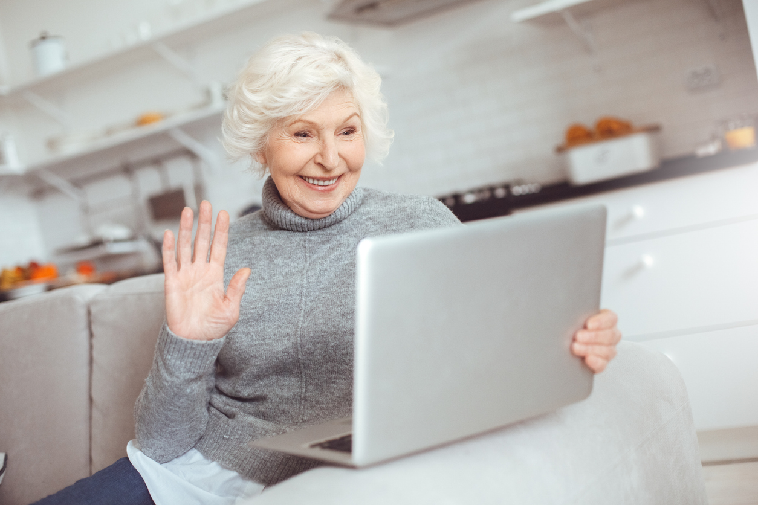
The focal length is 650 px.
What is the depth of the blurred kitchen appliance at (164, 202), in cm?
354.7
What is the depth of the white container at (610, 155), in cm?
223.4
